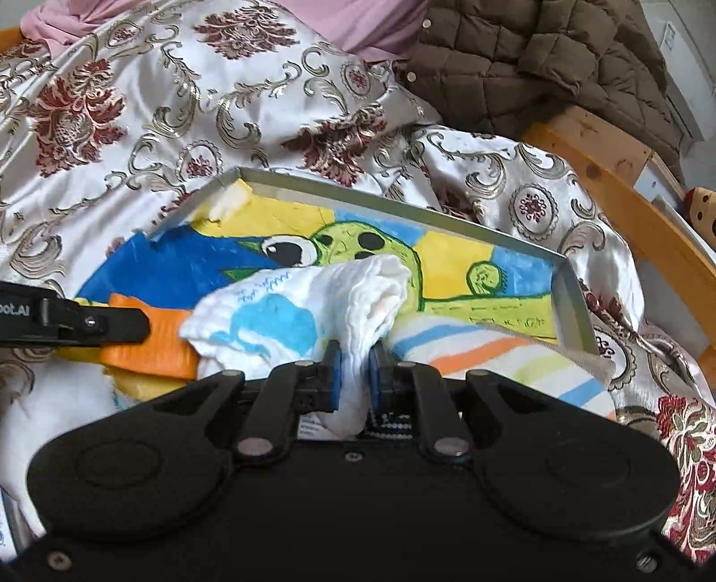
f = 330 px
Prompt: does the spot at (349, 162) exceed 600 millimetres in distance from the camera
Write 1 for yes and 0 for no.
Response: 0

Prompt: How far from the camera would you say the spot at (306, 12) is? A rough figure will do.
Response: Approx. 64 centimetres.

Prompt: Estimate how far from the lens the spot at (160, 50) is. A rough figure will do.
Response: Approx. 32 centimetres.

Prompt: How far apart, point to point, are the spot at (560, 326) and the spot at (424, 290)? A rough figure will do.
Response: Approx. 13 centimetres.

